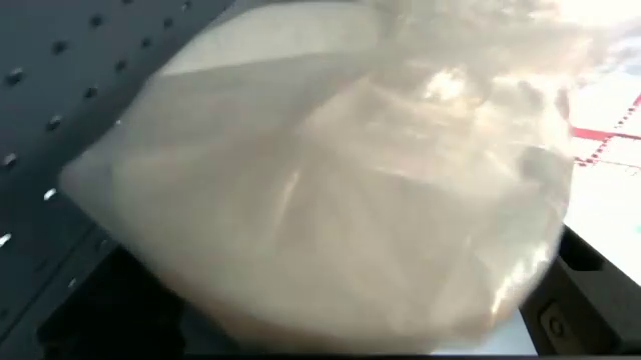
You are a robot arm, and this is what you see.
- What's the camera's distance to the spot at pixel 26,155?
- Approximately 15.8 cm.
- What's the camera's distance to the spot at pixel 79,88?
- Approximately 18.4 cm.
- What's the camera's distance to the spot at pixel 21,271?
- Approximately 16.3 cm.
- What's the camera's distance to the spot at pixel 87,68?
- Approximately 18.7 cm.
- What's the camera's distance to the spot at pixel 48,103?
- Approximately 16.8 cm.
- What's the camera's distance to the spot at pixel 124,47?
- Approximately 20.9 cm.
